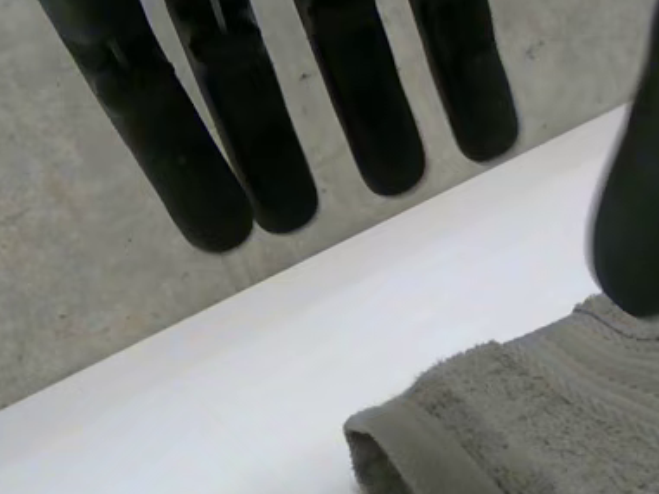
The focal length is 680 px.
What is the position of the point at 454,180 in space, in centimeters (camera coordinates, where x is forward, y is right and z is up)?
(75.6, 14.1, 7.5)

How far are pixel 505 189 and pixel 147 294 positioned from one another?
35.7 centimetres

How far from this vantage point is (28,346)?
61.7cm

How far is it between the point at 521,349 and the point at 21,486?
320 mm

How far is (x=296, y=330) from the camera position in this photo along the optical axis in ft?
1.613

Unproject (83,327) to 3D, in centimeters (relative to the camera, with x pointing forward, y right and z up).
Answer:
(63.1, -21.5, -7.2)

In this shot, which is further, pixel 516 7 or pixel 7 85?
pixel 516 7

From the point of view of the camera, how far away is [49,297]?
62.0cm

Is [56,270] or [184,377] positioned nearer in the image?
[184,377]

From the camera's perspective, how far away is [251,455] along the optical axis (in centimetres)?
34.1

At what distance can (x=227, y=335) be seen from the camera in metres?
0.543

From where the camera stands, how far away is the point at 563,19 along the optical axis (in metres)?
0.798

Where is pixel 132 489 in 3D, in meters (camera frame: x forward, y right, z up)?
(0.355, -0.099, -0.123)

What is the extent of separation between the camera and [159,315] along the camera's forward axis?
65.2 centimetres

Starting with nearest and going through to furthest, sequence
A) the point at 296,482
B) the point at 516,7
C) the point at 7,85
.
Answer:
the point at 296,482 → the point at 7,85 → the point at 516,7

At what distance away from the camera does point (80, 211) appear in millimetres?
625

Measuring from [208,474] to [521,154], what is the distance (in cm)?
57.1

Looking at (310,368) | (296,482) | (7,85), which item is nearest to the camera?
(296,482)

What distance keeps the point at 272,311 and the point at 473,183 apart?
0.959 feet

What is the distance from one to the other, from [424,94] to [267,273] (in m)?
0.260

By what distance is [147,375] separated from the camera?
0.528 m

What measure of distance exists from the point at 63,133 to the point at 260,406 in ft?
1.141

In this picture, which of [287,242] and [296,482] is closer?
[296,482]
